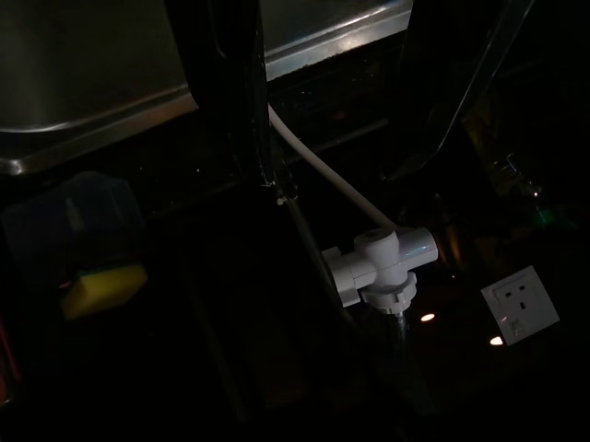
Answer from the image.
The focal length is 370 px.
**Question:** farther from camera: point 218,367 than point 171,84? (Y/N)
**Answer:** Y

**Question:** Find the distance between point 14,57 and the camera.
**Answer:** about 32.0 cm

**Question:** distance camera point 539,215
**Answer:** about 45.9 cm

**Question:** Depth estimate for point 330,269, please.
**Answer:** about 26.9 cm

